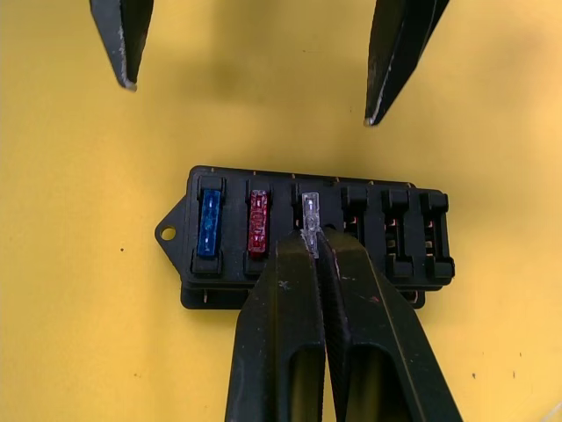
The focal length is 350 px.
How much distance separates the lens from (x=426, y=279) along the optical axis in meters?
0.120

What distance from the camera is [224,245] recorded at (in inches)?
4.32

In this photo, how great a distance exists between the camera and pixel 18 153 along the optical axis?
12.1 cm

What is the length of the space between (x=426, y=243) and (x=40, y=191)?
5.40 inches

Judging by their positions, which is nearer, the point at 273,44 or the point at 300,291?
the point at 300,291

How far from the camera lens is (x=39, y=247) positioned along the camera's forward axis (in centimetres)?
11.5

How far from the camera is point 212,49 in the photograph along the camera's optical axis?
0.479 feet

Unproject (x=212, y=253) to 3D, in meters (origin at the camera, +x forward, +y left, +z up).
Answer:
(0.105, 0.020, -0.013)

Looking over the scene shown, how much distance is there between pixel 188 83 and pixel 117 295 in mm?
85

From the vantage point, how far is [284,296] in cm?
6.5

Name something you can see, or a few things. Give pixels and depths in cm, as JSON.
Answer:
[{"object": "pale grey fuse", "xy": [310, 212], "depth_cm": 10.9}, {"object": "blue fuse", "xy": [209, 228], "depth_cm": 10.7}, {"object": "red fuse", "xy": [258, 222], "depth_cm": 11.1}]

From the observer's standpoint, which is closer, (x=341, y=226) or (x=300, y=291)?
(x=300, y=291)

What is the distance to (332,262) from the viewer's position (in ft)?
0.246

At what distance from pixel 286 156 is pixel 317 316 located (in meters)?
0.091

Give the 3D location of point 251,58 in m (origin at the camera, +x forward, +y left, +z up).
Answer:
(0.149, 0.012, 0.065)

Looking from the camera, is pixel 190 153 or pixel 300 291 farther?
pixel 190 153

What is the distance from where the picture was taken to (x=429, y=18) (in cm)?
8.8

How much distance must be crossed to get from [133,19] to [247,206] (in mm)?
61
